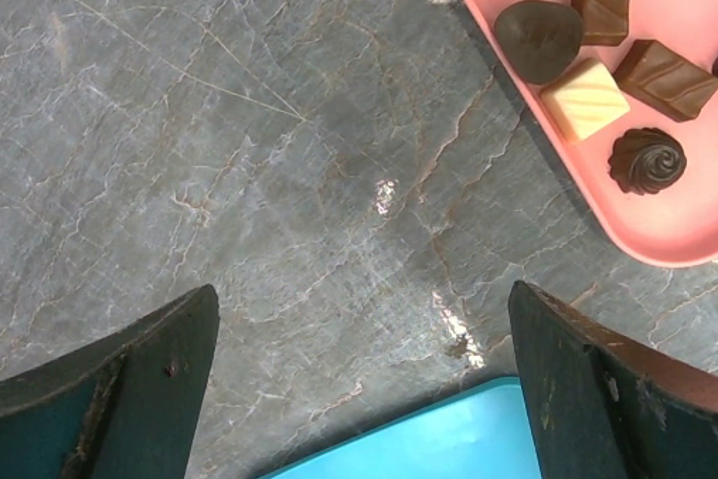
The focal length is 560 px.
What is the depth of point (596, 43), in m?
0.221
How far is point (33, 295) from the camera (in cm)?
29.5
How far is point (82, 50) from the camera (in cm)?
26.3
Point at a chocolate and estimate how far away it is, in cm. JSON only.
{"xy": [538, 33], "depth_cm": 21.3}
